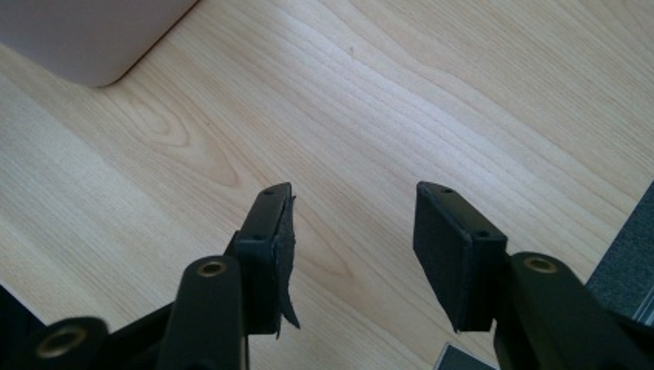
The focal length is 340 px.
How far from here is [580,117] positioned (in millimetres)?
193

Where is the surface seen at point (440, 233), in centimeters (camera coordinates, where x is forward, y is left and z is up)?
(8.4, -2.9, -1.2)

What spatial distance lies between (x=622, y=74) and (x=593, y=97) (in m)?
0.02

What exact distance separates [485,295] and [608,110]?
189 millimetres

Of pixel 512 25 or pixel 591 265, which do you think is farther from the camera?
pixel 512 25

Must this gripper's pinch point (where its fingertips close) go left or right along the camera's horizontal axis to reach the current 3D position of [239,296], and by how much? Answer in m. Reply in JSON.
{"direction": "left", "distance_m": 0.025}

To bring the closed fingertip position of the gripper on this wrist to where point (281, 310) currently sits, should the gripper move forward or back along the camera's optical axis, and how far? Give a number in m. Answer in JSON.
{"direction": "back", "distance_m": 0.034}

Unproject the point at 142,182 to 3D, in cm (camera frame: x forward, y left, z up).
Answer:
(18.4, 10.1, 0.1)

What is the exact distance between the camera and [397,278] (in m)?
0.18

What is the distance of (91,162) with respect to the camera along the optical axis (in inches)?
7.30

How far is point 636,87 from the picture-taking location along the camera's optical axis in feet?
0.64

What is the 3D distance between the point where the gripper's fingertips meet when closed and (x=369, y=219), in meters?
0.07

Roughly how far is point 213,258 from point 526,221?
0.570ft

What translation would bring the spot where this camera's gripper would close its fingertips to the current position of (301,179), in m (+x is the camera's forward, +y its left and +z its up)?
(0.073, 0.023, 0.009)

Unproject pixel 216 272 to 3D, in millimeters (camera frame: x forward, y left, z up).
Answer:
(69, 22, -18)

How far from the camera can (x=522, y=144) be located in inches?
7.48

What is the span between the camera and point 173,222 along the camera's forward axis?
0.593 ft

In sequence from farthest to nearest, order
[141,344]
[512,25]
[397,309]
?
[512,25] > [397,309] > [141,344]

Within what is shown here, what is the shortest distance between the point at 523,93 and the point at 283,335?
192 millimetres

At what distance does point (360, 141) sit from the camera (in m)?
0.19

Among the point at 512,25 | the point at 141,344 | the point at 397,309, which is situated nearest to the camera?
the point at 141,344

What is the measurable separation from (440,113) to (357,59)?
58 millimetres

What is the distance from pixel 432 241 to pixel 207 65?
0.17 m

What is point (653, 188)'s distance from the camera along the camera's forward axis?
19.0 centimetres

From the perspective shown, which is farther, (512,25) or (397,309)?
(512,25)

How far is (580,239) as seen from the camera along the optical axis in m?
0.18

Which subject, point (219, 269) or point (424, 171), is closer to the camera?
point (219, 269)
